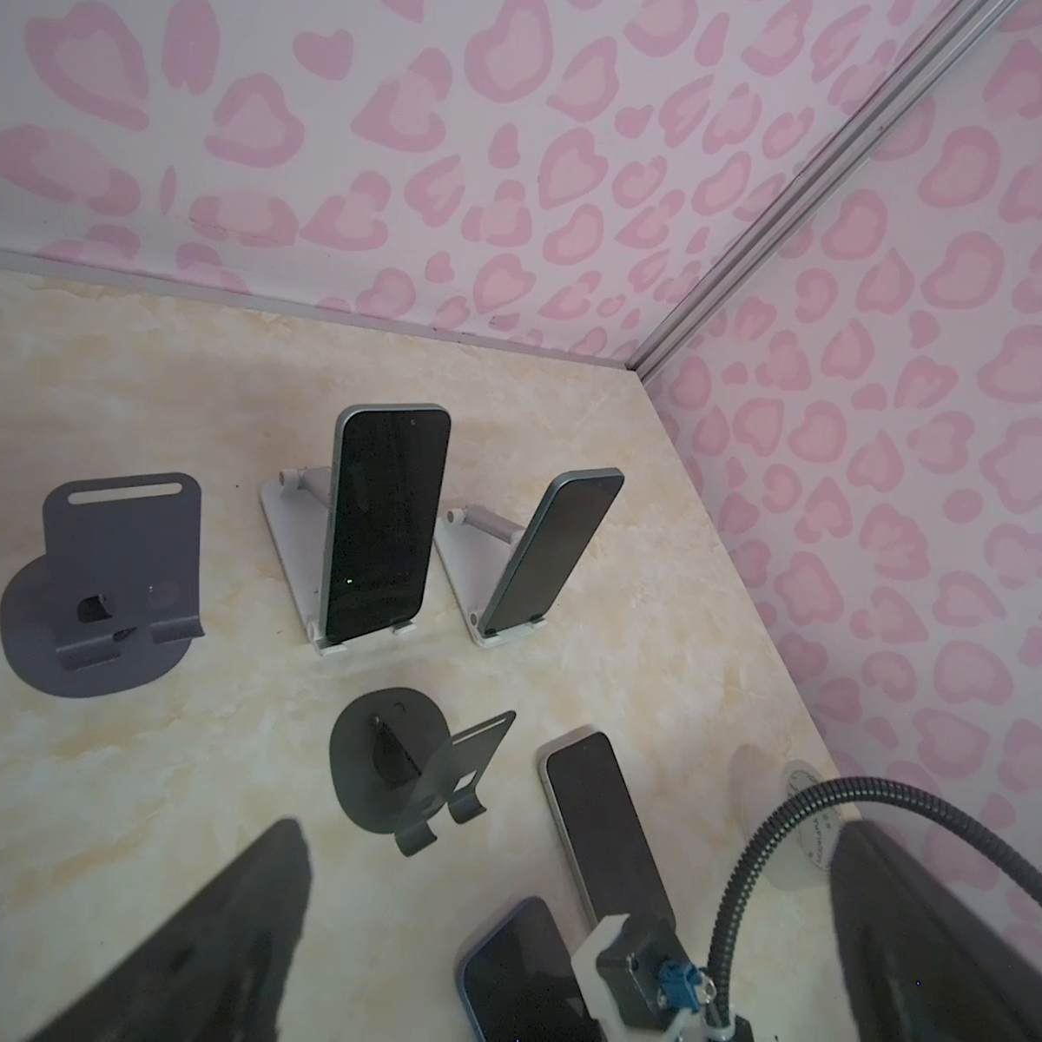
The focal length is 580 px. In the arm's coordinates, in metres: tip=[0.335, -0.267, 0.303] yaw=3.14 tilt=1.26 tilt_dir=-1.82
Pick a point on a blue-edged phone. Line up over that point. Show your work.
Blue-edged phone: at (517, 985)
Going straight down, the gripper lands at: (198, 980)
Error right in the image ≈ 0.172 m
Error up in the image ≈ 0.003 m
Image right, in the arm's axes = (cos(yaw), sin(yaw)) = (cos(3.14), sin(3.14)) = (-1.000, 0.002)
Image up, in the arm's axes = (-sin(yaw), cos(yaw)) = (-0.002, -1.000)
Move = error right × image right + error up × image up = 0.172 × (-1.000, 0.002) + 0.003 × (-0.002, -1.000) = (-0.172, -0.003) m
New position = tip + move = (0.335, -0.267) + (-0.172, -0.003) = (0.163, -0.270) m
Distance to move = √((-0.172)² + (-0.003)²) = 0.172 m
Lined up already (within 0.02 m)? 0.172 ≥ 0.02, so no
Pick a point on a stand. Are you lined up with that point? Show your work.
Stand: at (101, 620)
Going straight down, the gripper lands at: (198, 980)
Error right in the image ≈ -0.098 m
Error up in the image ≈ 0.122 m
Image right, in the arm's axes = (cos(yaw), sin(yaw)) = (cos(3.14), sin(3.14)) = (-1.000, 0.002)
Image up, in the arm's axes = (-sin(yaw), cos(yaw)) = (-0.002, -1.000)
Move = error right × image right + error up × image up = -0.098 × (-1.000, 0.002) + 0.122 × (-0.002, -1.000) = (0.098, -0.122) m
New position = tip + move = (0.335, -0.267) + (0.098, -0.122) = (0.433, -0.389) m
Distance to move = √(0.098² + (-0.122)²) = 0.156 m
Lined up (within 0.02 m)? 0.156 ≥ 0.02, so no
